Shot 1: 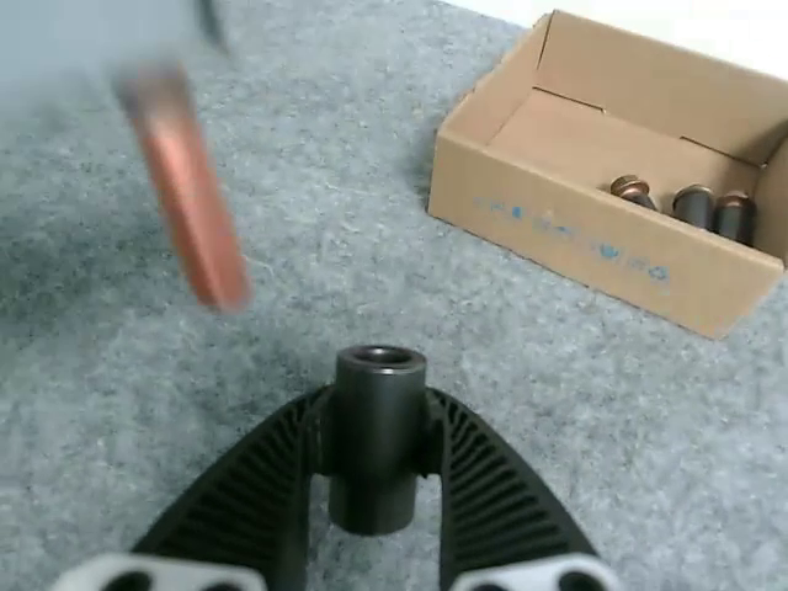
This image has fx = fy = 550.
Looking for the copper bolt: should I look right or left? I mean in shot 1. left
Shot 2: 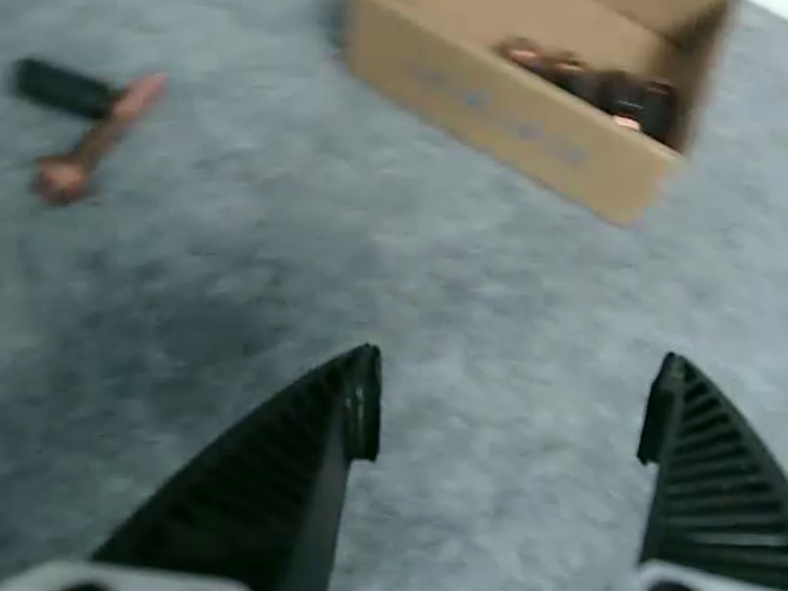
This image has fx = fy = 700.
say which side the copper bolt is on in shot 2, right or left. left
